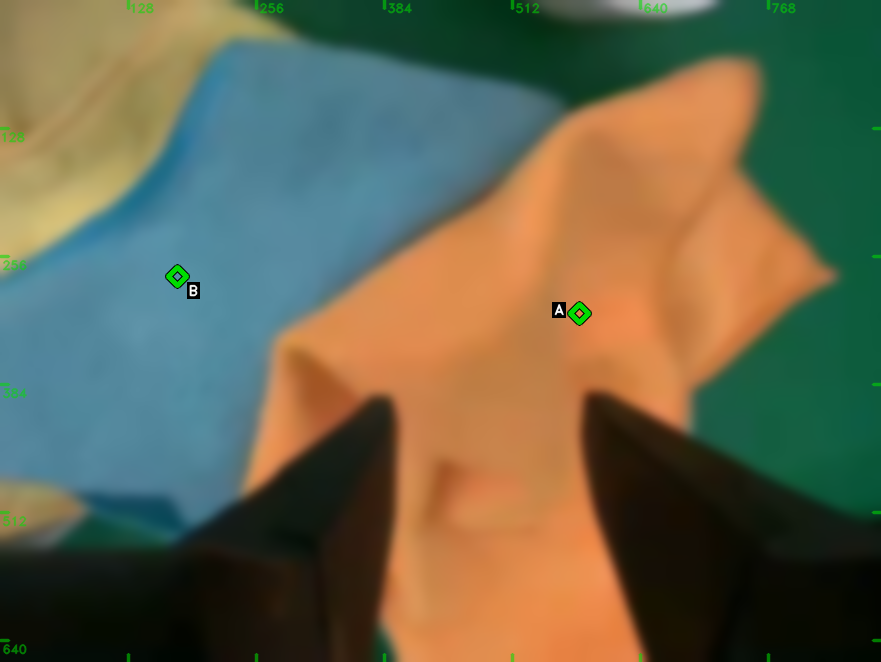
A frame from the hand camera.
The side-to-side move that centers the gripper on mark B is 71 mm to the left.
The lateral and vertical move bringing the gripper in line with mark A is 28 mm to the right and 7 mm up.
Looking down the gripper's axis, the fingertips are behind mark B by 43 mm.
